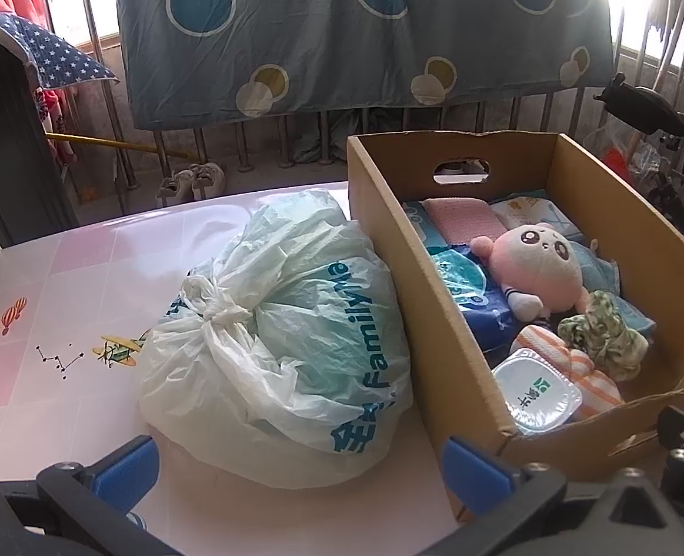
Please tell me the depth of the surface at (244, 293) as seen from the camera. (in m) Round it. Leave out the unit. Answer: 0.30
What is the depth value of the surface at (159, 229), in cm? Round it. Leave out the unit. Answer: 54
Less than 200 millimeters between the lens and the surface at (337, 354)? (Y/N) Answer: N.
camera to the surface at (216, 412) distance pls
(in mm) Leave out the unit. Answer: 263
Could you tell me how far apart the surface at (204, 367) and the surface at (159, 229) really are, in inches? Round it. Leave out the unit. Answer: 13
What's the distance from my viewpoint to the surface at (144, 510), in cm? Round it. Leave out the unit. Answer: 27
